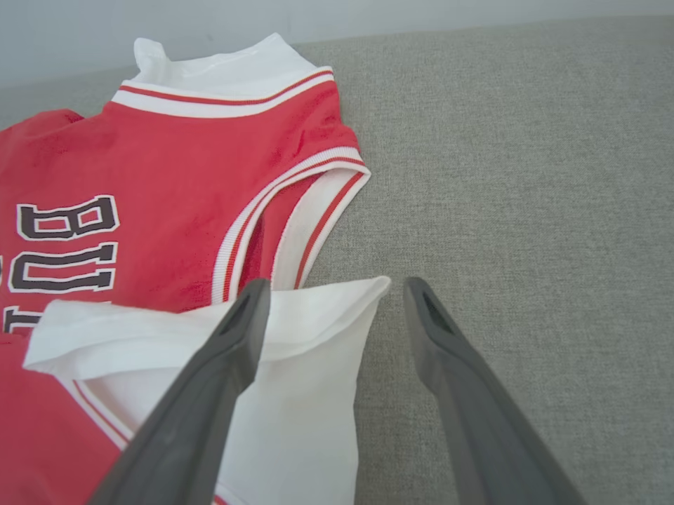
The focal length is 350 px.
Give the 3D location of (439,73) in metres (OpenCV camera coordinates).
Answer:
(0.065, -0.114, 0.216)

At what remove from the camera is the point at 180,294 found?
157 mm

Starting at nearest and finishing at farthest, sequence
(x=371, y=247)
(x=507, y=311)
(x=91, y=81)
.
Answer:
(x=507, y=311)
(x=371, y=247)
(x=91, y=81)

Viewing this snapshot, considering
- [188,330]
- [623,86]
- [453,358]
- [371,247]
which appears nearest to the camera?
[453,358]

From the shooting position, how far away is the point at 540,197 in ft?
0.530

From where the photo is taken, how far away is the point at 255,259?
161mm

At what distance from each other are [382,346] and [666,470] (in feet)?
0.355

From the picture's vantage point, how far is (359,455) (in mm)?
127

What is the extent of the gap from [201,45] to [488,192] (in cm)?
41.9

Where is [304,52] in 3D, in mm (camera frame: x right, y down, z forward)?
(-25, -152, 260)

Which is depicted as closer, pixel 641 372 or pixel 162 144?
pixel 641 372

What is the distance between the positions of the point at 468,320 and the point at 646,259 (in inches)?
3.28

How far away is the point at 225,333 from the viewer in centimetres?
8.3

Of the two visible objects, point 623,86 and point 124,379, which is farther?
point 623,86

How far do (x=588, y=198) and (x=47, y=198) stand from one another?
0.954 ft

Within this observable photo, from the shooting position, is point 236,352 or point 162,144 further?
point 162,144

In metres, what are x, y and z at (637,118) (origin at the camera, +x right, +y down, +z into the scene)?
(0.164, -0.073, 0.178)

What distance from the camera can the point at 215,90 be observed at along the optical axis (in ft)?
0.735

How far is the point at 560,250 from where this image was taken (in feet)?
0.487

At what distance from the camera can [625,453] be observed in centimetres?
11.6

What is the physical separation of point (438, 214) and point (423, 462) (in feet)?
0.343

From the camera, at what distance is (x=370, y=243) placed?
163 mm

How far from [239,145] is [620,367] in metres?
0.205
